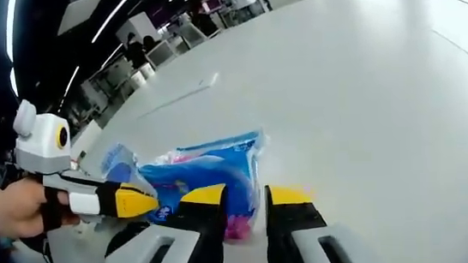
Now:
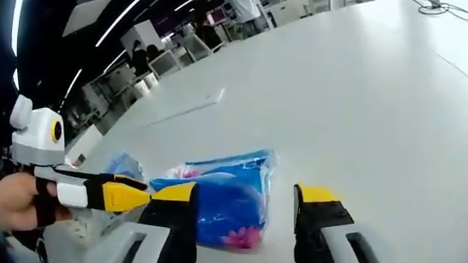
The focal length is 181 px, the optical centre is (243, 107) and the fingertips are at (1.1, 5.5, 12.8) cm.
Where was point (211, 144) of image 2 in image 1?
[203, 128]
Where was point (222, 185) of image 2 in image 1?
[211, 169]
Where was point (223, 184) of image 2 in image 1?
[211, 168]
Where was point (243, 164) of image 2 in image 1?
[233, 146]
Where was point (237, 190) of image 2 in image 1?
[225, 175]
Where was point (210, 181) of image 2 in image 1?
[198, 165]
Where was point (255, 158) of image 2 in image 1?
[245, 141]
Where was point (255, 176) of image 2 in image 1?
[243, 158]
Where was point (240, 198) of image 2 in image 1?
[229, 183]
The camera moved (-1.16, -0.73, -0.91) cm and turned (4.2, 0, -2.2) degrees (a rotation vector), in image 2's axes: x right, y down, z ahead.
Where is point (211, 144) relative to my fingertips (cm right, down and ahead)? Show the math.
Match in image 1: (203, 128)
Lens distortion: small
Corrected for the turn = (203, 128) rotated by (-4.2, 0, 2.2) degrees = (202, 140)
Parallax in x = 202 - 211 = -9 px, too small to triangulate
Estimated depth: about 26.6 cm
Right of the camera: about -4.9 cm
Down from the camera: about 5.6 cm
From the fingertips = (right, down, depth) - fingertips = (-4.9, 5.6, 26.6) - (1.1, 5.5, 12.8) = (-6.0, 0.1, 13.8) cm
Between the fingers? no
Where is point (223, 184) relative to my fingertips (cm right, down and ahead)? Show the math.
Match in image 1: (211, 168)
Lens distortion: small
Corrected for the turn = (211, 168) rotated by (-4.2, 0, 2.2) degrees = (207, 182)
Parallax in x = 207 - 223 = -16 px
Pixels from centre = 207 - 243 = -36 px
Depth = (focal length * move right - pixels from centre * move ahead) / parallax = (181 * (-1.16) - (-36) * (-0.91)) / (-16) = (-209.96 - 32.76) / (-16) = -242.72 / (-16) = 15.2 cm
Right of the camera: about -1.9 cm
Down from the camera: about 7.0 cm
From the fingertips = (right, down, depth) - fingertips = (-1.9, 7.0, 15.2) - (1.1, 5.5, 12.8) = (-3.0, 1.5, 2.4) cm
Between the fingers? no
